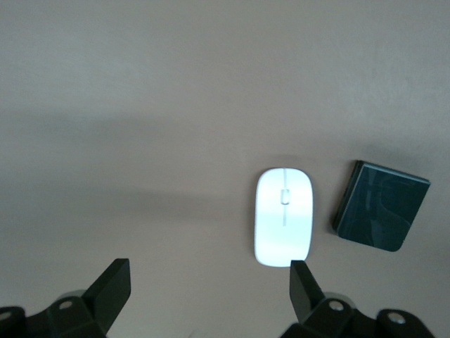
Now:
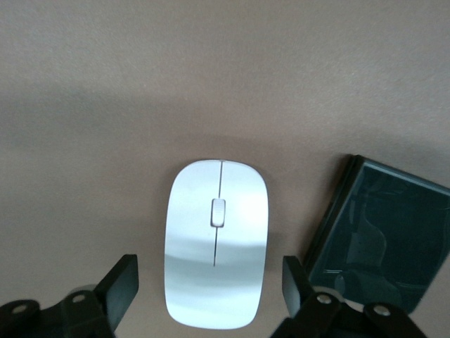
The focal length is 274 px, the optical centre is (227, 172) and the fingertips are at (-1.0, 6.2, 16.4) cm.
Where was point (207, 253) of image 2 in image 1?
[279, 219]
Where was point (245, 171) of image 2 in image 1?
[298, 173]
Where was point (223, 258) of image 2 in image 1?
[289, 222]
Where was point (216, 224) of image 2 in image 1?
[284, 203]
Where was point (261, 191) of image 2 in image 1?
[307, 184]
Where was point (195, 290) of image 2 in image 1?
[275, 239]
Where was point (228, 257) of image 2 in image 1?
[291, 221]
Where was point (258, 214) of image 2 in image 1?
[307, 196]
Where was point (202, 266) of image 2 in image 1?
[278, 226]
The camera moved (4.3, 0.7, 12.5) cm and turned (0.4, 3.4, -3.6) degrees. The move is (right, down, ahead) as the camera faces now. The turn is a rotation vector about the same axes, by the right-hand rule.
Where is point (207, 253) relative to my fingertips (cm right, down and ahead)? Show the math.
In image 1: (279, 219)
Lens distortion: small
Corrected for the turn = (279, 219) rotated by (-0.4, -3.4, 3.6) degrees = (259, 223)
Parallax in x = 259 − 207 = 52 px
Pixels from centre = 259 − 227 = 32 px
Depth = (focal length × move right − pixels from centre × move ahead) / parallax = (274 × 4.3 − 32 × 12.5) / 52 = (1178.2 − 400) / 52 = 778.2 / 52 = 15.0 cm
Right of the camera = (x − centre x) × depth / focal length = (207 − 227) × 15.0 / 274 = -1.1 cm
Down from the camera = (y − centre y) × depth / focal length = (253 − 172) × 15.0 / 274 = 4.4 cm
From the fingertips = (right, down, depth) − fingertips = (-1.1, 4.4, 15.0) − (-1.0, 6.2, 16.4) = (-0.1, -1.8, -1.4) cm
Would the fingertips close on that exact spot? no
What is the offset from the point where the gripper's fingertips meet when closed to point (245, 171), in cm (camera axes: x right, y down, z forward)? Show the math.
In image 1: (298, 173)
Lens distortion: small
Corrected for the turn = (298, 173) rotated by (-0.4, -3.4, 3.6) degrees = (281, 179)
Parallax in x = 281 − 245 = 36 px
Pixels from centre = 281 − 227 = 54 px
Depth = (focal length × move right − pixels from centre × move ahead) / parallax = (274 × 4.3 − 54 × 12.5) / 36 = (1178.2 − 675) / 36 = 503.2 / 36 = 14.0 cm
Right of the camera = (x − centre x) × depth / focal length = (245 − 227) × 14.0 / 274 = 0.9 cm
Down from the camera = (y − centre y) × depth / focal length = (171 − 172) × 14.0 / 274 = -0.1 cm
From the fingertips = (right, down, depth) − fingertips = (0.9, -0.1, 14.0) − (-1.0, 6.2, 16.4) = (1.9, -6.3, -2.4) cm
Would the fingertips close on that exact spot? no
